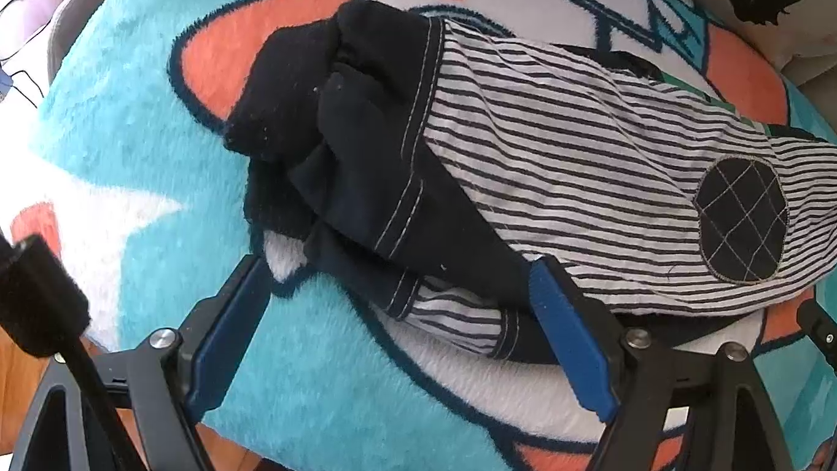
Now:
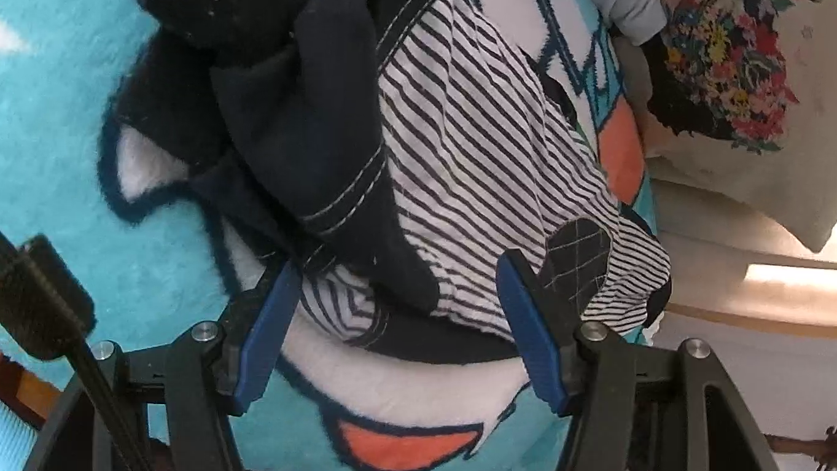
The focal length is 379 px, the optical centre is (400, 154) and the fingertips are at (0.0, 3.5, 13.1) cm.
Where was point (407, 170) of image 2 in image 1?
[487, 190]
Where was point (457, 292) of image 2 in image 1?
[580, 281]
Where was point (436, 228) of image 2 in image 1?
[545, 229]
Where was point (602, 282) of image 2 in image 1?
[786, 216]
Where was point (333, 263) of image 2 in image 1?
[418, 282]
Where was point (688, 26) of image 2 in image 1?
out of view
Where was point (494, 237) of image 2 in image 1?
[622, 218]
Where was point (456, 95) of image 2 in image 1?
[510, 112]
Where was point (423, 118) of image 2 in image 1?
[480, 144]
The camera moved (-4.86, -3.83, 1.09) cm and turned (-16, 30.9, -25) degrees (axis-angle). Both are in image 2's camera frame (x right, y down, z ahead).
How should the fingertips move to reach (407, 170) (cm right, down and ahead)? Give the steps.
Match in image 1: (487, 190)
Lens distortion: small
Without the rotation = (487, 190) rotated by (16, -30.9, 25) degrees = (282, 72)
Shift in x = 282 - 407 = -125 px
Pixels from centre = 282 - 400 = -118 px
Depth = (focal length * move right - pixels from centre * move ahead) / shift = (379 * (-4.86) - (-118) * 1.09) / (-125) = (-1841.94 - (-128.62)) / (-125) = -1713.32 / (-125) = 13.7 cm
Right of the camera = (x - centre x) * depth / focal length = (407 - 400) * 13.7 / 379 = 0.3 cm
Down from the camera = (y - centre y) * depth / focal length = (170 - 154) * 13.7 / 379 = 0.6 cm
From the fingertips = (right, down, depth) - fingertips = (0.3, 0.6, 13.7) - (0.0, 3.5, 13.1) = (0.3, -2.9, 0.6) cm
Between the fingers? no
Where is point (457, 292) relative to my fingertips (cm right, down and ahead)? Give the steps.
Match in image 1: (580, 281)
Lens distortion: too large to triangulate
Depth: about 15.2 cm
Right of the camera: about 2.4 cm
Down from the camera: about 5.9 cm
From the fingertips = (right, down, depth) - fingertips = (2.4, 5.9, 15.2) - (0.0, 3.5, 13.1) = (2.4, 2.4, 2.1) cm
Between the fingers? no
